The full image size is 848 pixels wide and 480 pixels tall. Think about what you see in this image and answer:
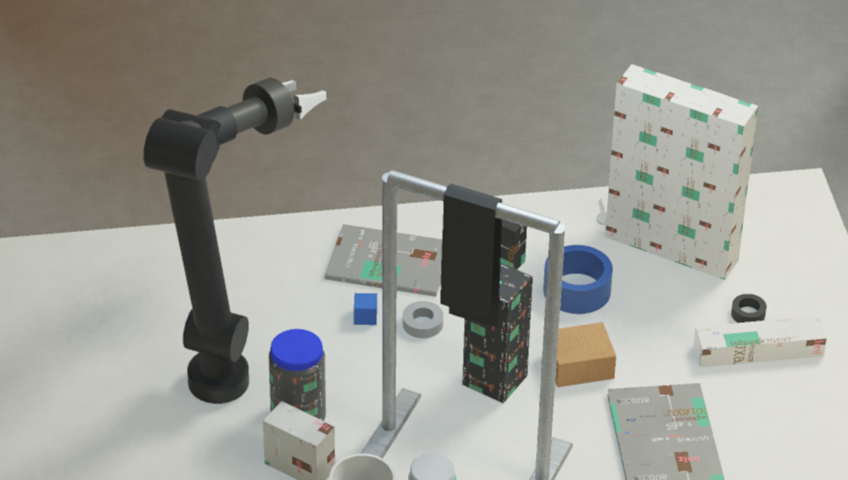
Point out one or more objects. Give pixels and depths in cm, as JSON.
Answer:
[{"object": "box", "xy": [759, 341], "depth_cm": 382.2}]

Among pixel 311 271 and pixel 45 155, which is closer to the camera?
pixel 311 271

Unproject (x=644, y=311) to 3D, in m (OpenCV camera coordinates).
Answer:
(0.330, 0.107, 3.922)

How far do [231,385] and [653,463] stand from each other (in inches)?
24.04

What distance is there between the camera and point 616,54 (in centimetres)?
538.8

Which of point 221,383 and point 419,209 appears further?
point 419,209

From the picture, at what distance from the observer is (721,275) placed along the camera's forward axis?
3972mm

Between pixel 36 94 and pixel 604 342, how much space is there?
6.071 feet

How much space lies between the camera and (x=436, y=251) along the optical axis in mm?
4001

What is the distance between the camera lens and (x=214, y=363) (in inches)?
146.99

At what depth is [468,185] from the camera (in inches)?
199.84

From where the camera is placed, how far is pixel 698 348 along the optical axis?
12.582ft

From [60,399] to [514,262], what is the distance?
28.16 inches

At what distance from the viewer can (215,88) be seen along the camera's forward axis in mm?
5289

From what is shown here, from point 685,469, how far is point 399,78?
1824 mm

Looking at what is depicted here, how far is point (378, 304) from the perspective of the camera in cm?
392.6

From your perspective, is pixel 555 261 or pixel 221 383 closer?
pixel 555 261

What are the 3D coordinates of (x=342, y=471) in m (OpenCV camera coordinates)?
(-0.112, 0.317, 3.590)
